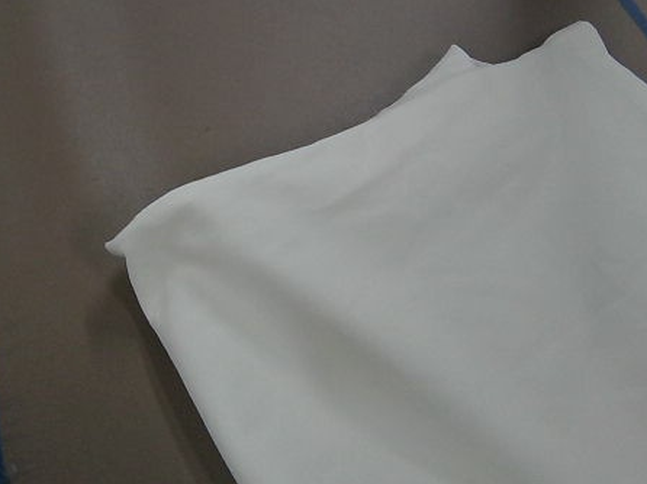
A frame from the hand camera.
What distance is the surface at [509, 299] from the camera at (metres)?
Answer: 0.313
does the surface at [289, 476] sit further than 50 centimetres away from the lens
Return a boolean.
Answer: false
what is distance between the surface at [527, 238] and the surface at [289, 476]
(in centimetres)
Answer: 15.9
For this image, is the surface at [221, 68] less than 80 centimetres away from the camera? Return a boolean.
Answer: true
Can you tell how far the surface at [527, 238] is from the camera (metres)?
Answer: 0.330
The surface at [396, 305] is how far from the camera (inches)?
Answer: 12.0
